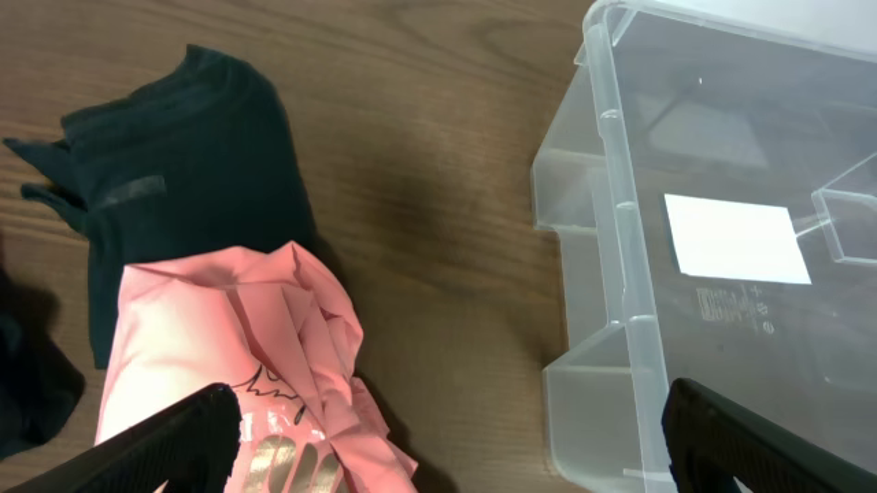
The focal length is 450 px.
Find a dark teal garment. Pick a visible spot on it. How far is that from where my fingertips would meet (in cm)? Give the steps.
Where the fingertips would meet: at (437, 404), depth ≈ 9.5 cm
Dark teal garment: at (171, 170), depth ≈ 26.4 cm
Forward = object depth − fingertip depth = 26.4 − 9.5 = 16.9 cm
Right of the fingertips ≈ -16.1 cm
Down from the fingertips ≈ -8.0 cm
Straight-line distance = √(forward² + right² + down²) = √(16.9² + (-16.1)² + (-8.0)²) = 24.7 cm
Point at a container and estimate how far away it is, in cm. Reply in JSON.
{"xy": [717, 110], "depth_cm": 31.5}
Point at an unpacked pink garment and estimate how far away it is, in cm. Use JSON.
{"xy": [239, 317], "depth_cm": 21.1}
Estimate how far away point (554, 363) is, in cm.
28.2
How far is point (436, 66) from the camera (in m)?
0.381
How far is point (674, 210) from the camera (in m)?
0.362
